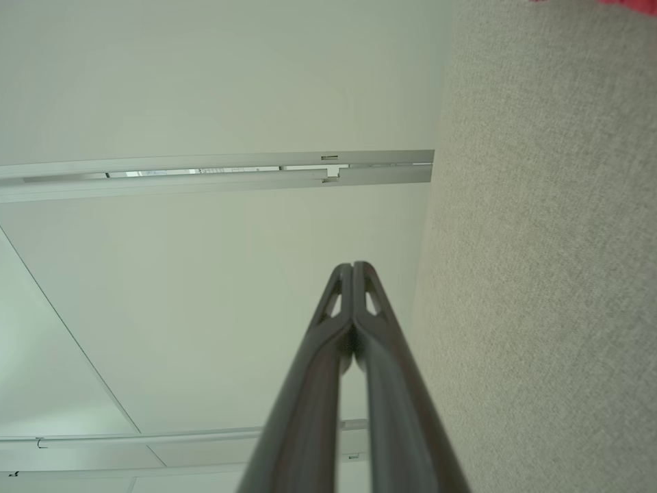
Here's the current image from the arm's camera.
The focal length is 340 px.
camera to the spot at (x=533, y=131) longer than camera to the spot at (x=509, y=414)?
a. Yes
b. No
b
What's the z-distance of the spot at (x=109, y=178) from the camera?
a. 19 inches
b. 27 inches
c. 54 inches
d. 38 inches
b
Between the spot at (x=471, y=163) and the spot at (x=491, y=70), which is further from where the shot was taken?
a. the spot at (x=491, y=70)
b. the spot at (x=471, y=163)
b
How much is the distance from the spot at (x=109, y=178) to the spot at (x=491, y=70)?
a. 5 inches
b. 28 inches
c. 15 inches
d. 9 inches
b
Between the spot at (x=651, y=323) and the spot at (x=486, y=239), which is further from where the shot was taken?
a. the spot at (x=486, y=239)
b. the spot at (x=651, y=323)
a
How far is the spot at (x=533, y=131) located from the spot at (x=651, y=323)?
a. 5 inches
b. 18 inches
c. 36 inches
d. 9 inches
a
